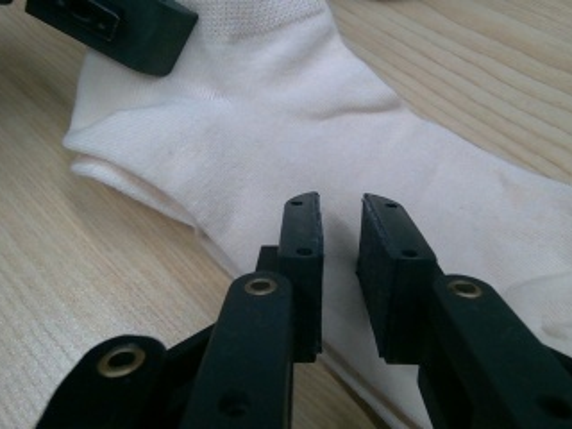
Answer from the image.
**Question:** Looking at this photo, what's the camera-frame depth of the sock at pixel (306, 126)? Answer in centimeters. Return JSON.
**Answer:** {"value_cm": 11.8}

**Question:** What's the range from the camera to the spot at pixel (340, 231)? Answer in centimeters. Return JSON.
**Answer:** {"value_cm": 10.1}

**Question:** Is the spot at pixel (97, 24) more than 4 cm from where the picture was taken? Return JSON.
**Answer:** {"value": true}

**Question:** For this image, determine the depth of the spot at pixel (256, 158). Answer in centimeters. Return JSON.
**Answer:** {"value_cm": 10.9}

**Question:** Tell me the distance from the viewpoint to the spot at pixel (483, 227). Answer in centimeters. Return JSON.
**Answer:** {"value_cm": 10.8}

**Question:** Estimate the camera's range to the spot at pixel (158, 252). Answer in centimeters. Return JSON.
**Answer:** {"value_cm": 11.6}

